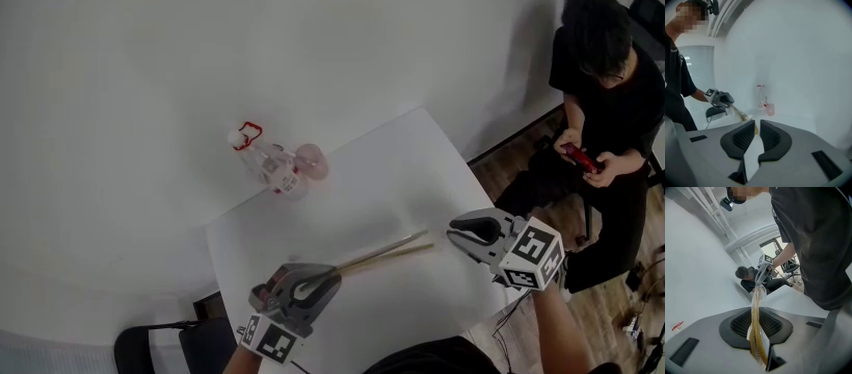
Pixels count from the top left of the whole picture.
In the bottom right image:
distance from camera to pixel [704, 271] - 39.0 centimetres.
depth at pixel [727, 274] - 89.8 centimetres.
pixel [704, 271] → pixel [727, 274] length - 50.9 centimetres.
pixel [710, 303] distance from lens - 31.2 centimetres.
which nearer pixel [722, 240] or pixel [782, 244] - Pixel [722, 240].
pixel [751, 230] vs pixel [764, 268] closest - Pixel [764, 268].
spatial distance pixel [764, 268] to pixel [722, 240] - 247.3 centimetres.
